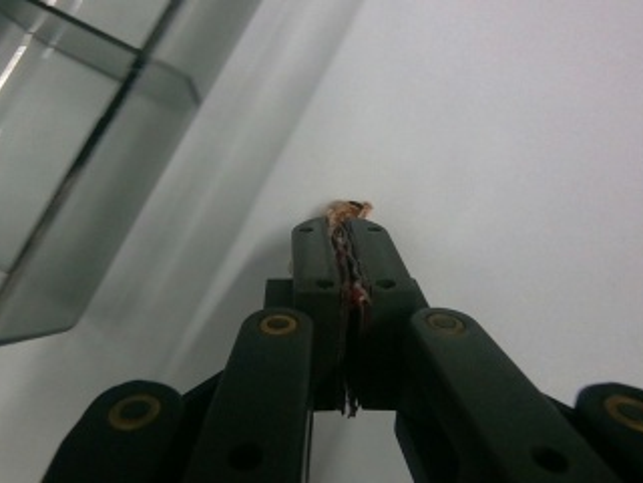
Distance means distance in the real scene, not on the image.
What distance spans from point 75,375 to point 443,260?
0.328 feet

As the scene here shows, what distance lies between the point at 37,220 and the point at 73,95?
3.5cm

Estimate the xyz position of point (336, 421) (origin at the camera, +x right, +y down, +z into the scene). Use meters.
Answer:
(0.004, 0.046, 0.111)

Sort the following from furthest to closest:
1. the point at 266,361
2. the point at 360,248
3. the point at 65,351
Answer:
the point at 65,351
the point at 360,248
the point at 266,361

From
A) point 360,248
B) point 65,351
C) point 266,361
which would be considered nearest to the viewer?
point 266,361

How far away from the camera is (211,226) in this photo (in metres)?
0.114

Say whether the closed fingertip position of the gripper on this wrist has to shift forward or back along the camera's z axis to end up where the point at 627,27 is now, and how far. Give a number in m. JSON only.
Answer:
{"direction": "forward", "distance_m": 0.018}

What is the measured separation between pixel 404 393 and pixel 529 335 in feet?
0.189

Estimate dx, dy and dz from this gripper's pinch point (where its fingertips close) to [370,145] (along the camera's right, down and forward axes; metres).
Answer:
(0.010, -0.028, 0.008)

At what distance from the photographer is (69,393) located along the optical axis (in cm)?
10.7

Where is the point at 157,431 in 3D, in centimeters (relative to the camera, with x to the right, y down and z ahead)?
(-2.0, 2.3, 5.1)

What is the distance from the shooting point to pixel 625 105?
12.7cm

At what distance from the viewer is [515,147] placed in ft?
0.404

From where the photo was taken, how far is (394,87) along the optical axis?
123 mm

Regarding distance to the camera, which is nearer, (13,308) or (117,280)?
(13,308)

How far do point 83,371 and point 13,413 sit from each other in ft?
0.067

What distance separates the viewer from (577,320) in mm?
119

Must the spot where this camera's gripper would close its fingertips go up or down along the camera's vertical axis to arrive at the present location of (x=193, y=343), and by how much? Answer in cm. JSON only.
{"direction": "down", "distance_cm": 2.4}

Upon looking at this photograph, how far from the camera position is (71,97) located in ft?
0.373

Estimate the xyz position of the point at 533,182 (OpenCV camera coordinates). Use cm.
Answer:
(5.8, -1.6, 12.3)

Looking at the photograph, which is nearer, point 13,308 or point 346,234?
point 13,308

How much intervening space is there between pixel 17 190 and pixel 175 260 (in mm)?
46

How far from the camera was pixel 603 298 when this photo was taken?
4.74 inches

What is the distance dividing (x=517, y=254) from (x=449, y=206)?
22mm

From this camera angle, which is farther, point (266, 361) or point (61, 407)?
point (61, 407)

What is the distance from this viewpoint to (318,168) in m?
0.118

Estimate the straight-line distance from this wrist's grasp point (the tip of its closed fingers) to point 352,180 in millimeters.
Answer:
20
